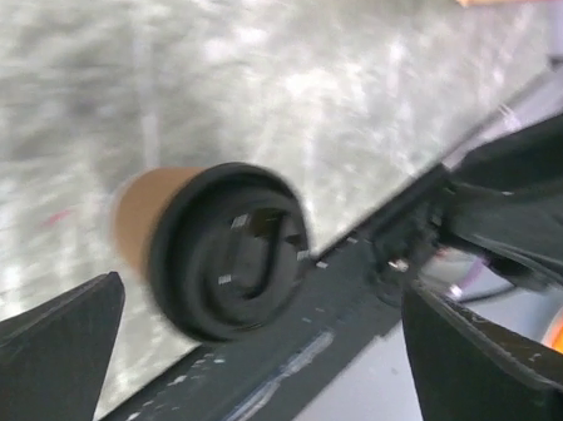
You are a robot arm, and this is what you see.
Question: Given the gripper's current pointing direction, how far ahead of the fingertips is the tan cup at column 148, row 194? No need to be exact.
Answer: 0.09m forward.

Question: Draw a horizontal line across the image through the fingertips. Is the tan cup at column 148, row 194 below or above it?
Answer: Above.

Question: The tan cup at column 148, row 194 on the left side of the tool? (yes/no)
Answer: Yes

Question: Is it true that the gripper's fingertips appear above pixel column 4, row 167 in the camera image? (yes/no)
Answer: No.

